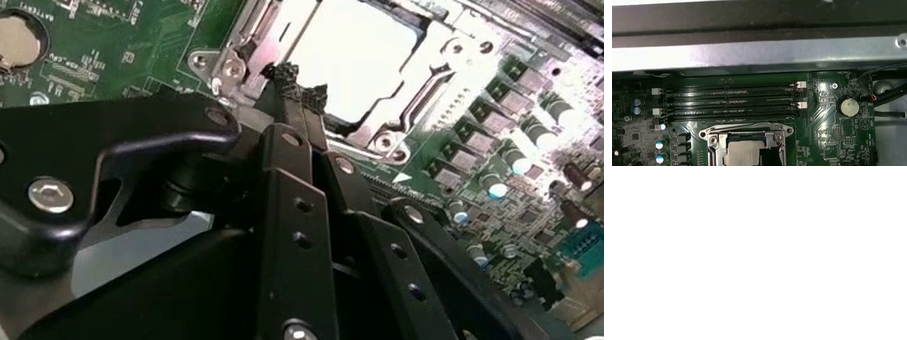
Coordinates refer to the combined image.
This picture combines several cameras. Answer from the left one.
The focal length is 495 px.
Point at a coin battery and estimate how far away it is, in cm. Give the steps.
Position in the image: (11, 35)
Edge pixels: (1, 12), (31, 65)
Apparent span = √((31 − 1)² + (65 − 12)²) = 61 px
Actual span ≈ 2.1 cm
Distance from the camera = focal length × actual span ÷ apparent span = 495 × 2.1 ÷ 61 = 17.0 cm
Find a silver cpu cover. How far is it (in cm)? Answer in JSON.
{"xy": [260, 3], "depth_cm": 17.3}
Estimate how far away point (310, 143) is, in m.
0.130
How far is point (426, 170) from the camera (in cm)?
21.7
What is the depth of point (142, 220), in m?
0.103
